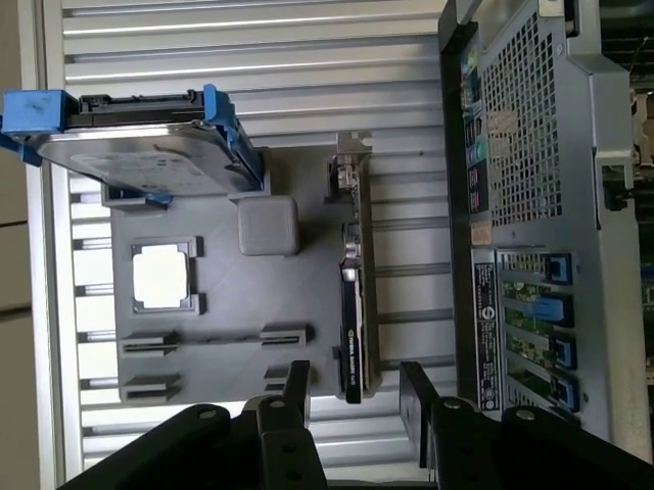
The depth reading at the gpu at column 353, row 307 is 26.0 cm.
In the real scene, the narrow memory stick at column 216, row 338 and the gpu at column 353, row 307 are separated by 13.5 cm, point to point.
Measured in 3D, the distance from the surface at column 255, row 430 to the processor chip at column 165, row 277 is 24.3 cm.
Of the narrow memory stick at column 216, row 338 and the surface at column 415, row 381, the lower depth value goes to the surface at column 415, row 381.
